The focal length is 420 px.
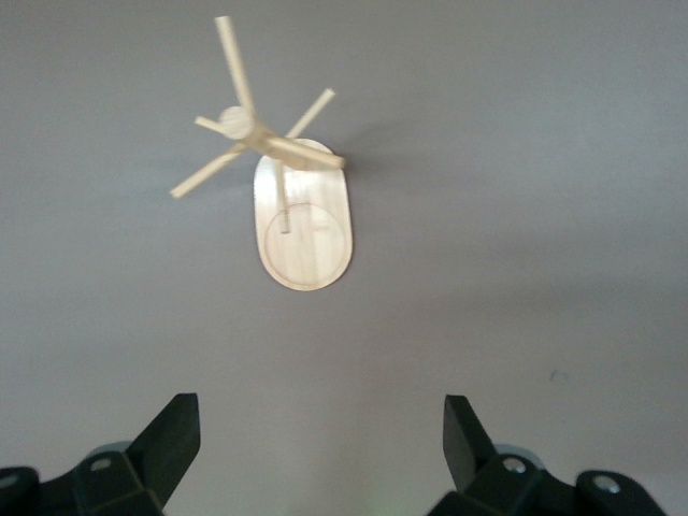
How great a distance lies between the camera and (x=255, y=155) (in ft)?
1.981

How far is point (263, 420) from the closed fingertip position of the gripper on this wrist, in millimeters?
543

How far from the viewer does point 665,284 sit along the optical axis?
0.604m

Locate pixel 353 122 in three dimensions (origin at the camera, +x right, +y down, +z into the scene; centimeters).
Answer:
(0.8, -20.0, 59.2)

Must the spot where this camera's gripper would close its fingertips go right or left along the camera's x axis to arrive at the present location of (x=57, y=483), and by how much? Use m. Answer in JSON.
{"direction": "left", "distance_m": 0.063}

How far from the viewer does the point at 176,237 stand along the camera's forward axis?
2.048ft

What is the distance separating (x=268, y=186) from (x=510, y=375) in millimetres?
459

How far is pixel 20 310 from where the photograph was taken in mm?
649

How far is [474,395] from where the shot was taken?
63.9 centimetres

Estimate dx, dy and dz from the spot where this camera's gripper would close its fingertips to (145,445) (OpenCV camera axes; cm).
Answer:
(-4.6, -1.1, -4.9)

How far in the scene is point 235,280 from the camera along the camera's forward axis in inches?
24.77

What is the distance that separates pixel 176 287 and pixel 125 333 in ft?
0.376

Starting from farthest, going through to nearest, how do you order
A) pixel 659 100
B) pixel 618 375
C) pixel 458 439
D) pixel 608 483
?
pixel 618 375 > pixel 659 100 > pixel 458 439 > pixel 608 483

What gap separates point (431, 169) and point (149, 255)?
1.439ft

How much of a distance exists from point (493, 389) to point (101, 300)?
0.621 meters

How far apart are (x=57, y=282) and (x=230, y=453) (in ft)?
1.252

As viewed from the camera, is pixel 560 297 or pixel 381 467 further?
pixel 381 467

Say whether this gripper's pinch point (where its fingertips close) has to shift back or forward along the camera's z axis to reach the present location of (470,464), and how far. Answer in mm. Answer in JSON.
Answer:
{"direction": "back", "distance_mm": 45}

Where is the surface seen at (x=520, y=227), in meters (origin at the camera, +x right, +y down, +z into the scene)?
(0.251, -0.051, 0.602)

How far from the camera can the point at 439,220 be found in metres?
0.605

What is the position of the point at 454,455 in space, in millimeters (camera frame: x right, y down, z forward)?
(36, 65, 139)

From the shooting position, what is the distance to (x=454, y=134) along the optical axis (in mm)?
588

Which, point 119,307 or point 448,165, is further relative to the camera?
point 119,307

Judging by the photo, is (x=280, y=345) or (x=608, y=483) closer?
(x=608, y=483)

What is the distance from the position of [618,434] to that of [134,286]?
2.560 feet

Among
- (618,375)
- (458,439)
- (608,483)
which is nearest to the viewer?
(608,483)

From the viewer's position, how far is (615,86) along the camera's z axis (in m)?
0.570
